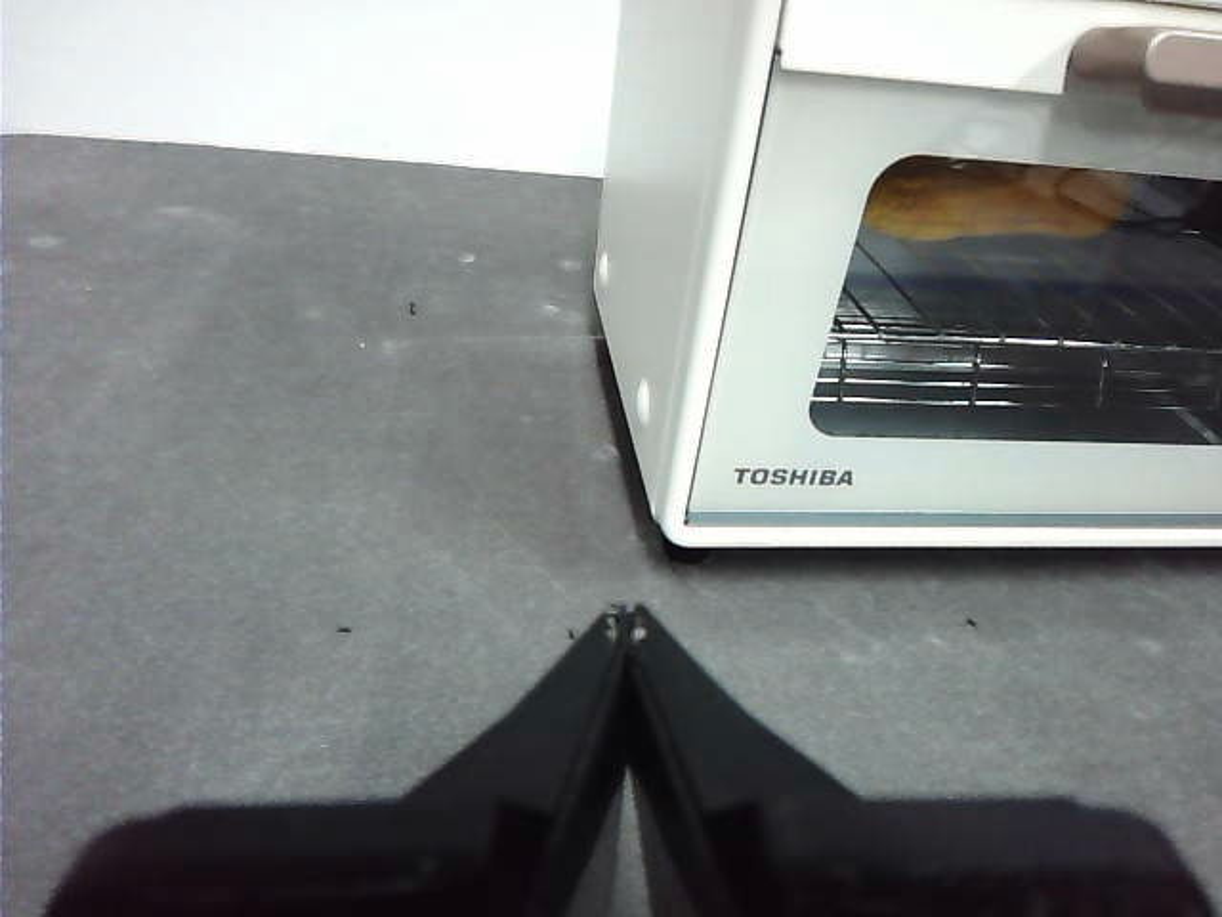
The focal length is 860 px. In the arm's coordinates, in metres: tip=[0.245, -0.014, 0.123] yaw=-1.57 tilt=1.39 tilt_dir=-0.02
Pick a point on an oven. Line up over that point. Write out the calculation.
Oven: pixel (795, 243)
Going straight down, the gripper lands: below the image
Offset right in the image ≈ 0.043 m
Offset up in the image ≈ 0.139 m
Image right, in the arm's axes = (cos(yaw), sin(yaw)) = (cos(-1.57), sin(-1.57)) = (0.001, -1.000)
Image up, in the arm's axes = (-sin(yaw), cos(yaw)) = (1.000, 0.001)
Move = offset right · image right + offset up · image up = 0.043 · (0.001, -1.000) + 0.139 · (1.000, 0.001) = (0.139, -0.043) m
Goal = tip + move = (0.245, -0.014) + (0.139, -0.043) = (0.384, -0.057) m
Length of the move = √(0.139² + (-0.043)²) = 0.145 m
Lined up already (within 0.02 m)? 0.145 ≥ 0.02, so no
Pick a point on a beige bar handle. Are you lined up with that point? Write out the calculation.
Beige bar handle: pixel (1173, 65)
Going straight down, the gripper lands: below the image
Offset right in the image ≈ 0.116 m
Offset up in the image ≈ 0.124 m
Image right, in the arm's axes = (cos(yaw), sin(yaw)) = (cos(-1.57), sin(-1.57)) = (0.001, -1.000)
Image up, in the arm's axes = (-sin(yaw), cos(yaw)) = (1.000, 0.001)
Move = offset right · image right + offset up · image up = 0.116 · (0.001, -1.000) + 0.124 · (1.000, 0.001) = (0.124, -0.116) m
Goal = tip + move = (0.245, -0.014) + (0.124, -0.116) = (0.369, -0.130) m
Length of the move = √(0.124² + (-0.116)²) = 0.170 m
Lined up (within 0.02 m)? 0.170 ≥ 0.02, so no
